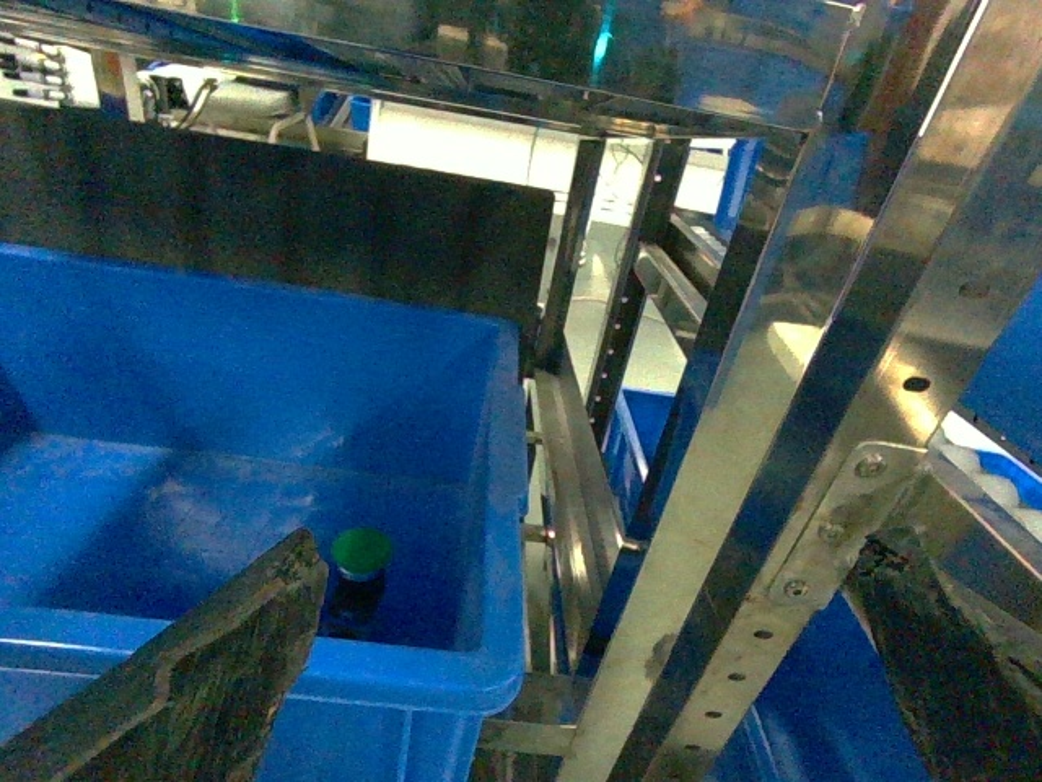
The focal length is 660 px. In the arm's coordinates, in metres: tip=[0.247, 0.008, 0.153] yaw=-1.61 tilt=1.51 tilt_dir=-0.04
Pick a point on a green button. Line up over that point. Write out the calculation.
Green button: at (360, 553)
Where the gripper would land: below the image
Gap right in the image: about -0.088 m
Gap up in the image: about 0.216 m
Image right, in the arm's axes = (cos(yaw), sin(yaw)) = (cos(-1.61), sin(-1.61)) = (-0.039, -0.999)
Image up, in the arm's axes = (-sin(yaw), cos(yaw)) = (0.999, -0.039)
Move = gap right * image right + gap up * image up = -0.088 * (-0.039, -0.999) + 0.216 * (0.999, -0.039) = (0.219, 0.079) m
New position = tip + move = (0.247, 0.008) + (0.219, 0.079) = (0.466, 0.087) m
Length of the move = sqrt(0.219^2 + 0.079^2) = 0.233 m
Already lined up (within 0.02 m)? 0.233 >= 0.02, so no
